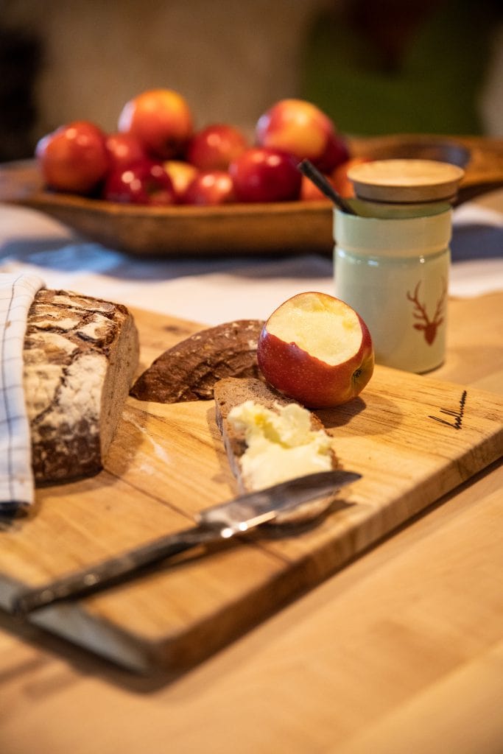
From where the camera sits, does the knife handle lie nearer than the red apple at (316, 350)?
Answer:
yes
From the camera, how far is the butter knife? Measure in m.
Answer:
The depth is 0.670 meters.
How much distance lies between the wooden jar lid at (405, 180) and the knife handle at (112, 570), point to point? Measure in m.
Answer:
Best guess: 0.405 meters.
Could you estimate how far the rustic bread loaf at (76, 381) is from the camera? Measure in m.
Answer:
It's 0.774 meters away.
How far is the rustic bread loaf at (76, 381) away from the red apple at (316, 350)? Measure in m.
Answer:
0.166 meters or so.
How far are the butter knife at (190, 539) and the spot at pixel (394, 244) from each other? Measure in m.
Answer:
roughly 0.334 meters
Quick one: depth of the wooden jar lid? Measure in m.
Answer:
The depth is 0.913 meters.
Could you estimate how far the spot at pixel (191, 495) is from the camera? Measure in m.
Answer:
0.746 meters from the camera.
